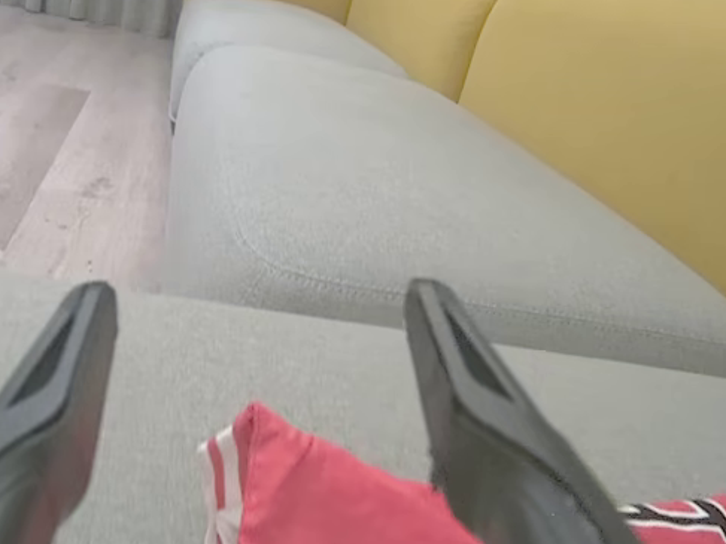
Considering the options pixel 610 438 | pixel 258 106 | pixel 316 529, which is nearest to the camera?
pixel 316 529

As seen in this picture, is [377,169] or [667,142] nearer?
[377,169]

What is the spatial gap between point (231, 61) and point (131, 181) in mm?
439

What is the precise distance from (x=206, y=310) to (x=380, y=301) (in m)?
0.213

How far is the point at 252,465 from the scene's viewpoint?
8.76 inches

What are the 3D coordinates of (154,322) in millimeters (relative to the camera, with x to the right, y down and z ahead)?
(-113, 27, 384)

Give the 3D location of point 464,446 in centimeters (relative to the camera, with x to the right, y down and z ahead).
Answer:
(1.1, 1.9, 8.3)

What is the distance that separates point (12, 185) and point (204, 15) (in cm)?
87.3

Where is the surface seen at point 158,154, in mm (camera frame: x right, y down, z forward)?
(-520, -301, 1794)

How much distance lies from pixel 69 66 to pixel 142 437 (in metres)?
2.445

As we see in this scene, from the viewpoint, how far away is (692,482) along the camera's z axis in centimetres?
37.1

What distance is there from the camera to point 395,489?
0.786ft

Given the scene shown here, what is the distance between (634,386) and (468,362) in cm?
41.2

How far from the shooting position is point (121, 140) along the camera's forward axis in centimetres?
182.6

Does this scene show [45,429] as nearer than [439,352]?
Yes

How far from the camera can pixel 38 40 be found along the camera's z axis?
2.634 meters

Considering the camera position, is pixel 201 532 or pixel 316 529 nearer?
pixel 316 529

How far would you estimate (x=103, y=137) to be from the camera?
5.951 feet

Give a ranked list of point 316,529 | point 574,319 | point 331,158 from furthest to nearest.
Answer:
point 331,158 → point 574,319 → point 316,529

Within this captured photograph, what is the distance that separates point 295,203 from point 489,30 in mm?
1064

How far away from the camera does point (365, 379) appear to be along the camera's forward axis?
384 mm

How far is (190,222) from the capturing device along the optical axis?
766 millimetres

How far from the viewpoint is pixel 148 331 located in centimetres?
37.1
